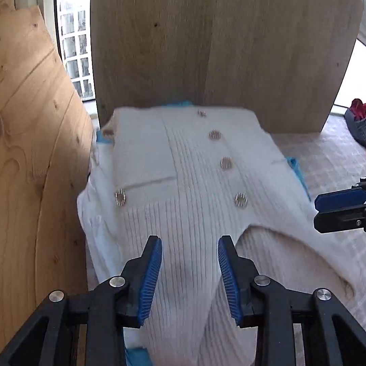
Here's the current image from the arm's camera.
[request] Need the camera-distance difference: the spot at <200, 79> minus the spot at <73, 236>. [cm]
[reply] The spot at <200, 79> sits 4.0cm further back.
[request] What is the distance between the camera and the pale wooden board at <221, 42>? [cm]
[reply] Close to 22.5cm.
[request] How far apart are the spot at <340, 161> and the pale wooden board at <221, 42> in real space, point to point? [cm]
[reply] It comes to 37.3cm.
